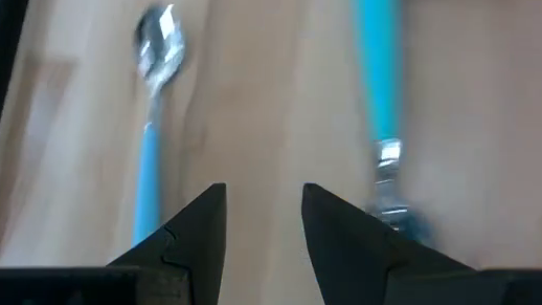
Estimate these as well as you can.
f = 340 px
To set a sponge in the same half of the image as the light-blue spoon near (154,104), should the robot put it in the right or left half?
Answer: Left
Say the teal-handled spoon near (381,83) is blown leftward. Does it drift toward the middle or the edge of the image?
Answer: The middle
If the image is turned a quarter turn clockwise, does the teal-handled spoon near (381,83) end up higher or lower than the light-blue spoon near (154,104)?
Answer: Lower
